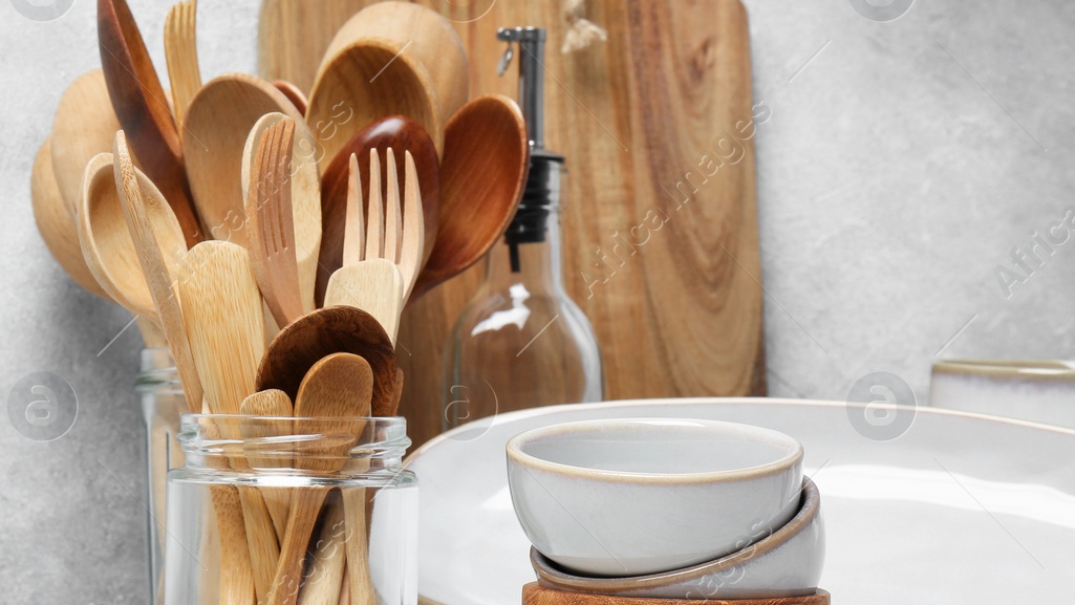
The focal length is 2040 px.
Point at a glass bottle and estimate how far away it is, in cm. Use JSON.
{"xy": [525, 293], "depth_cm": 97.2}
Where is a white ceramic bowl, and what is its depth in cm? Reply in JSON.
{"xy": [649, 493], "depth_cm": 71.1}
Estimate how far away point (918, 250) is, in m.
1.114
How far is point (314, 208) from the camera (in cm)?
86.9
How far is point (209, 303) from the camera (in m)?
0.809
